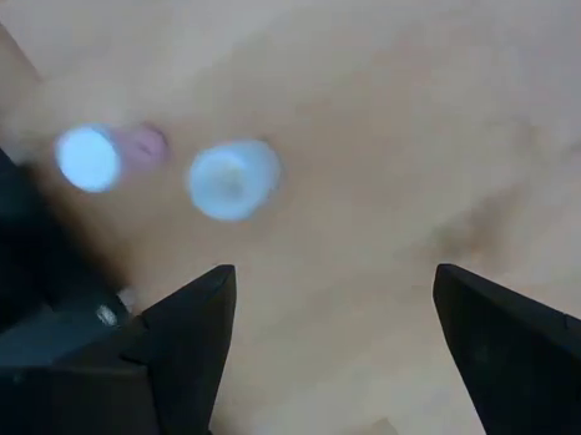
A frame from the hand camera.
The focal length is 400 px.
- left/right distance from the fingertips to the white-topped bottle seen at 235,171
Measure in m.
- 0.037 m to the left
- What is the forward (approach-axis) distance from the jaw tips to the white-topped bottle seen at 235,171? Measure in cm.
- About 7.4 cm
